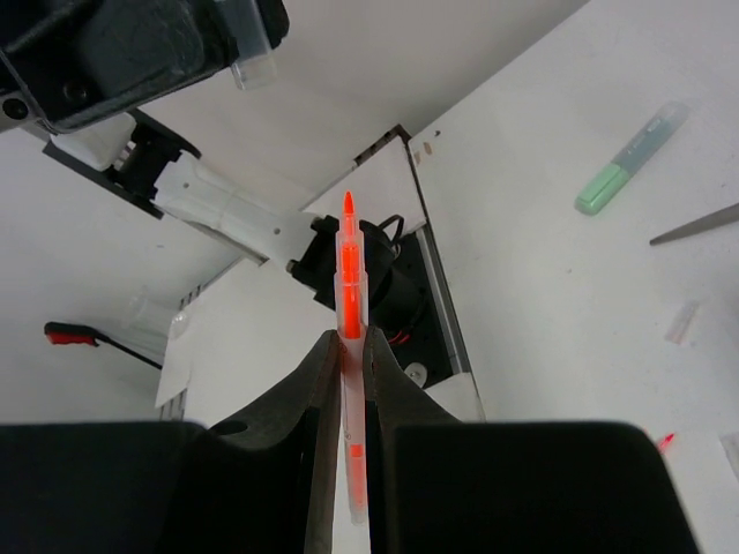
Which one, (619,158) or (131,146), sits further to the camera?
(131,146)

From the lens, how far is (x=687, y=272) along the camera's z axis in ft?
1.102

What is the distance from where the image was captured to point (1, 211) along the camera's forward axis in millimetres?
741

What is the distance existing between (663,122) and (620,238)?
0.359ft

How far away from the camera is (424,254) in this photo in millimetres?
532

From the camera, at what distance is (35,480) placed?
0.102 ft

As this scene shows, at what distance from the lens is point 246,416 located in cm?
8.0

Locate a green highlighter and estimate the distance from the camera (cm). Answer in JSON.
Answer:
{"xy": [633, 158], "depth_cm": 39.5}

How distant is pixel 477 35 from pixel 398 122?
159mm

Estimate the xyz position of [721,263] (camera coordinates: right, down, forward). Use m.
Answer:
(0.251, -0.012, 0.324)

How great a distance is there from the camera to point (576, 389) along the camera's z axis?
0.352 meters

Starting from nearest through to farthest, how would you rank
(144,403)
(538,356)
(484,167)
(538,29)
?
(538,356) → (484,167) → (538,29) → (144,403)

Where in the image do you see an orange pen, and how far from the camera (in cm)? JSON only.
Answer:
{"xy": [349, 271], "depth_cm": 13.2}

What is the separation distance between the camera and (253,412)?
0.266 feet

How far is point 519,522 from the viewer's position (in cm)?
2.9

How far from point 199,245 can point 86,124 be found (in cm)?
75.2

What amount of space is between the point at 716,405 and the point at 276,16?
33.9 cm

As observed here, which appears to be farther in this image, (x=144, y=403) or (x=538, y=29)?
(x=144, y=403)

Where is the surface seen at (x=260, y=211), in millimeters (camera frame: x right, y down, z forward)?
(-106, -65, 436)
